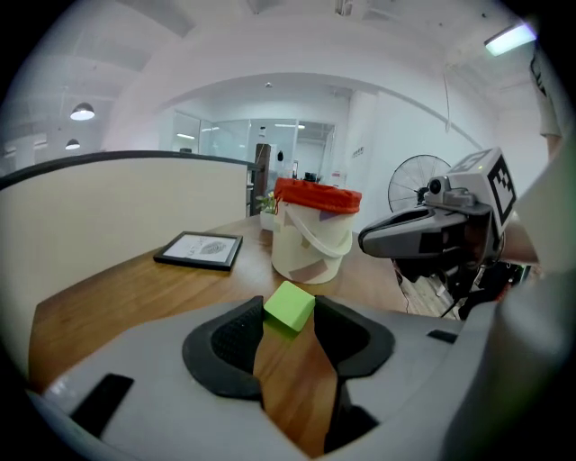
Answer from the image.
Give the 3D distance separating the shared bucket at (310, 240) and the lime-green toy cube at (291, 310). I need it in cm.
15.7 centimetres
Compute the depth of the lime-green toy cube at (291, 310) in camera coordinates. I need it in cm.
Somewhere near 8.7 centimetres.
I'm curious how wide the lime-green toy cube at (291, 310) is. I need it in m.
roughly 0.030 metres
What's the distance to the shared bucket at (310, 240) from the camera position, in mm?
Depth: 235 millimetres.
